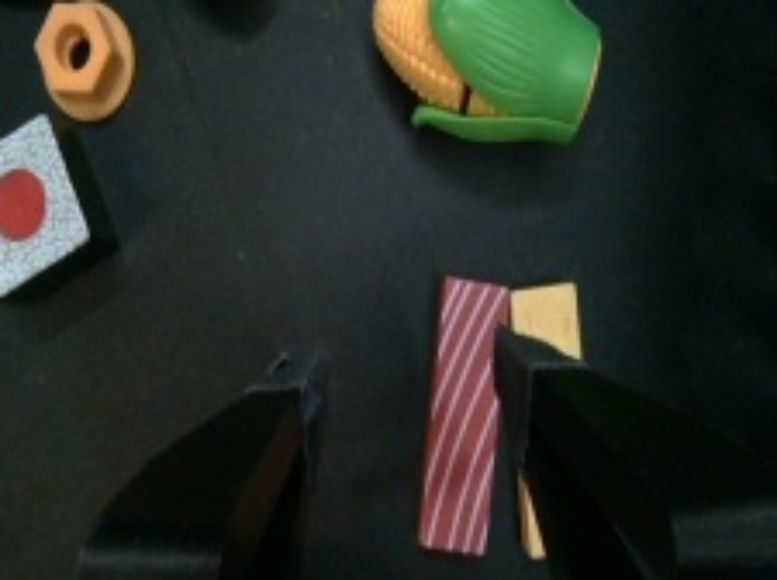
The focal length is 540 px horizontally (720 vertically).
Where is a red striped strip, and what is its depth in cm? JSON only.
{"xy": [464, 412], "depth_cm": 19.9}
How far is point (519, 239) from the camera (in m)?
0.208
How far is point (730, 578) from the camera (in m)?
0.070
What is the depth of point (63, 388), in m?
0.197
